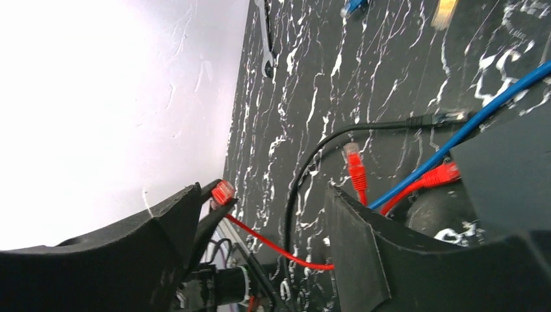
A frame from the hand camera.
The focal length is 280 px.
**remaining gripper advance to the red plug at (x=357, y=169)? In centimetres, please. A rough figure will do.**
Approx. 7 centimetres.

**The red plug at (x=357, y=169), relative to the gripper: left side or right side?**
Right.

